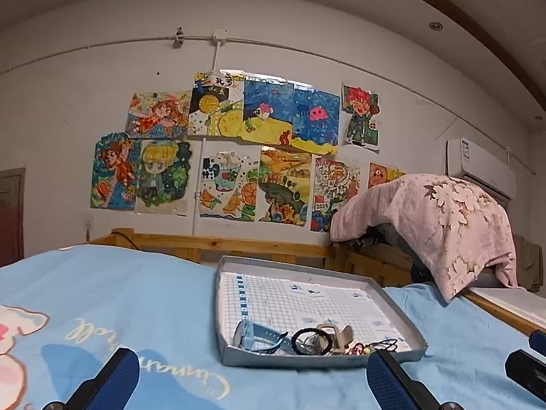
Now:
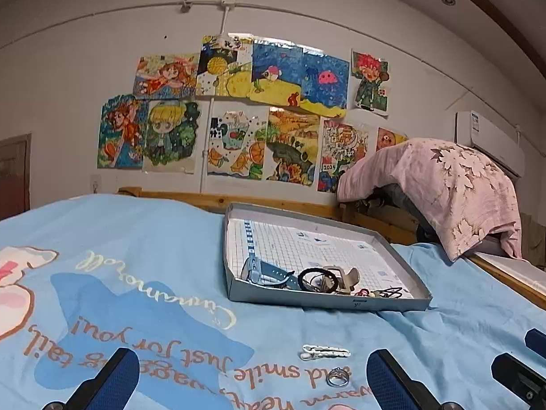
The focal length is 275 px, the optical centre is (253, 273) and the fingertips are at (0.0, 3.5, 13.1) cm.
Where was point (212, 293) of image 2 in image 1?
[205, 359]
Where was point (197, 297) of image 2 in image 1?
[189, 365]
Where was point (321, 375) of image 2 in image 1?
out of view
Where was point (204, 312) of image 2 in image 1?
[197, 383]
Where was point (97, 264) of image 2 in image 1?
[87, 334]
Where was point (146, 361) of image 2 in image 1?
out of view
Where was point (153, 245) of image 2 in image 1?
[143, 309]
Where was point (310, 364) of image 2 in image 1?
out of view
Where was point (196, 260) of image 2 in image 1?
[187, 323]
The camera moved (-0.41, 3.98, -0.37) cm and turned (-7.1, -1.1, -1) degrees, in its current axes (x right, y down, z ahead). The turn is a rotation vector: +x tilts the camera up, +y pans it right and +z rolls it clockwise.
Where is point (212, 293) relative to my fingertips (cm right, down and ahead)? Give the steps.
Match in image 1: (205, 359)
Lens distortion: too large to triangulate
Depth: about 34.8 cm
Right of the camera = (x - centre x) * depth / focal length = (212 - 253) * 34.8 / 275 = -5.2 cm
Down from the camera = (y - centre y) * depth / focal length = (293 - 273) * 34.8 / 275 = 2.5 cm
Offset = (right, down, depth) - fingertips = (-5.2, 2.5, 34.8) - (0.0, 3.5, 13.1) = (-5.2, -1.0, 21.7) cm
If I closed now, would that point be between the fingertips? no
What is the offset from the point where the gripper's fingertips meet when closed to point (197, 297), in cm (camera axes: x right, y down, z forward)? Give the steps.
Match in image 1: (189, 365)
Lens distortion: too large to triangulate
Depth: about 32.4 cm
Right of the camera = (x - centre x) * depth / focal length = (197 - 253) * 32.4 / 275 = -6.6 cm
Down from the camera = (y - centre y) * depth / focal length = (297 - 273) * 32.4 / 275 = 2.8 cm
Offset = (right, down, depth) - fingertips = (-6.6, 2.8, 32.4) - (0.0, 3.5, 13.1) = (-6.6, -0.7, 19.3) cm
If I closed now, would that point be between the fingertips? no
